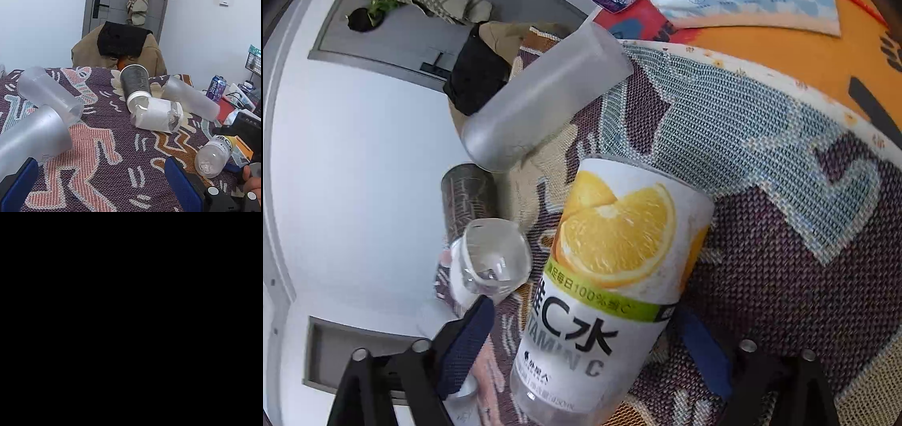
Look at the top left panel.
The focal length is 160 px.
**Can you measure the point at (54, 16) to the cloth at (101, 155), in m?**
approx. 1.585 m

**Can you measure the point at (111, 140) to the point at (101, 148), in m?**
approx. 0.030 m

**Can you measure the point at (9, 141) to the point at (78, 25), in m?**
approx. 1.596 m

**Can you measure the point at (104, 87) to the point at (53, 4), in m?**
approx. 1.377 m

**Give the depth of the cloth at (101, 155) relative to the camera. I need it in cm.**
approx. 26.3 cm

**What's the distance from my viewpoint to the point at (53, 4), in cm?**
approx. 120.5 cm

